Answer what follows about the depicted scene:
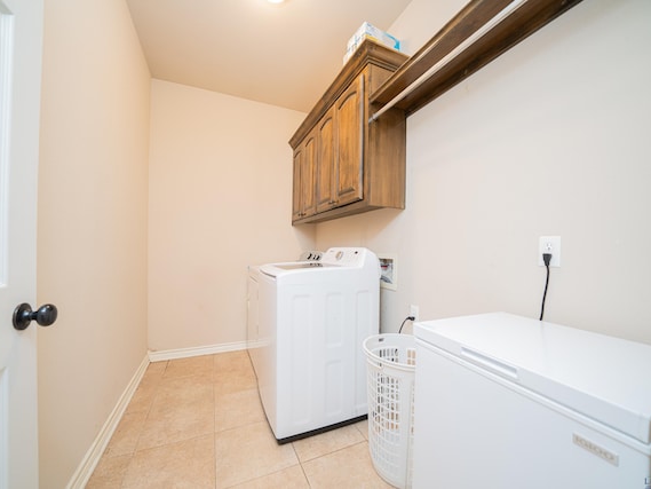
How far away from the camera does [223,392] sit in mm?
1988

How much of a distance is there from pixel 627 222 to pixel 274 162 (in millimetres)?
2844

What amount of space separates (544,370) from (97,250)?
6.43ft

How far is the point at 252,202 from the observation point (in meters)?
2.91

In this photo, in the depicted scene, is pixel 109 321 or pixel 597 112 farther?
pixel 109 321

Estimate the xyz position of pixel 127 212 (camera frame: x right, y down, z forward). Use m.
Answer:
(-1.47, -0.24, 1.94)

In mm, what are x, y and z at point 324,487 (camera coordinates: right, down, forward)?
(-2, 1112, 1170)

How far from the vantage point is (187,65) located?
2.36 m

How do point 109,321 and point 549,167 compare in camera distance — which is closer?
point 549,167

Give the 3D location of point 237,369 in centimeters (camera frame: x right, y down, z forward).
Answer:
(-81, 115, 238)

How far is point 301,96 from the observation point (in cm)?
279

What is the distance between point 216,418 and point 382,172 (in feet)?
6.27

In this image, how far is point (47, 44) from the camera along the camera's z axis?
0.99 meters

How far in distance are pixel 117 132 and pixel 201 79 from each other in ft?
4.05

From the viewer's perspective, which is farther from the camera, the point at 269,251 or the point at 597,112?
the point at 269,251

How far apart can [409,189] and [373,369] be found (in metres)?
1.09

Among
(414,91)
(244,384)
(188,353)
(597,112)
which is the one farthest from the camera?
(188,353)

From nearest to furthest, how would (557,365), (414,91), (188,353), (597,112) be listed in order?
(557,365)
(597,112)
(414,91)
(188,353)

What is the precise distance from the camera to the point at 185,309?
266cm

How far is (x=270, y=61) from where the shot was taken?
7.45ft

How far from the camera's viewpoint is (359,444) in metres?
1.42

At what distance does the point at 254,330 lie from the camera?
213 cm

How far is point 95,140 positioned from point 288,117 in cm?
207
